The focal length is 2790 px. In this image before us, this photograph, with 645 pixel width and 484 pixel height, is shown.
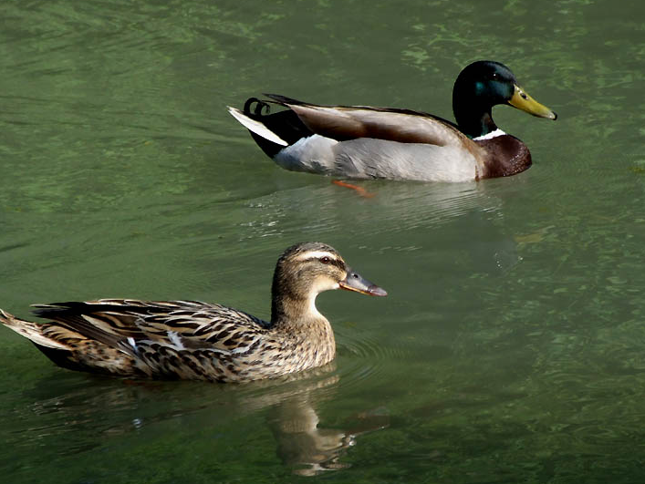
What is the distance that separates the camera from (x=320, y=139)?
23.8 meters

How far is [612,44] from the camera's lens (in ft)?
90.8

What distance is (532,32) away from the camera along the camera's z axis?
28.8m

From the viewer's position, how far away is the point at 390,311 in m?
16.6

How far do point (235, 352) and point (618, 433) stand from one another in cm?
255

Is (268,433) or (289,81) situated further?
(289,81)

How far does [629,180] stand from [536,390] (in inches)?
293

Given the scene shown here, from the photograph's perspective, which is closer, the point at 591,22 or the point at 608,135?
the point at 608,135

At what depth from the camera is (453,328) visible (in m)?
15.9

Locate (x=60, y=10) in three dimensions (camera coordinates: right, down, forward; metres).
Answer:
(-2.90, -2.57, 30.97)

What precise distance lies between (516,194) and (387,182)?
5.34 feet

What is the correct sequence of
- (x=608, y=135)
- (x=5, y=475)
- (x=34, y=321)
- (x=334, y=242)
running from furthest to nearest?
(x=608, y=135), (x=334, y=242), (x=34, y=321), (x=5, y=475)

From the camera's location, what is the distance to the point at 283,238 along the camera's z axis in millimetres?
19732

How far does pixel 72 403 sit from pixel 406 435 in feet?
6.76

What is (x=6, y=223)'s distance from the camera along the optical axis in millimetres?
20085

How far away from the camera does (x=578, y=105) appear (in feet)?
82.3

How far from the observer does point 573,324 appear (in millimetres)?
15846

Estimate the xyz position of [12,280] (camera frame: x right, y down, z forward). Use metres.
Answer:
(-1.99, 0.25, 17.90)

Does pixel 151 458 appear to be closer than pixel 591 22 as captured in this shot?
Yes

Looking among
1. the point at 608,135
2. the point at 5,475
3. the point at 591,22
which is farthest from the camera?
the point at 591,22

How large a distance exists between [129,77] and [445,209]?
252 inches

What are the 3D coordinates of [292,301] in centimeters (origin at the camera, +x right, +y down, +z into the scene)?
(-17, 33, 1544)

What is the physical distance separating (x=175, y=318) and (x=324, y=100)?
11.5 meters
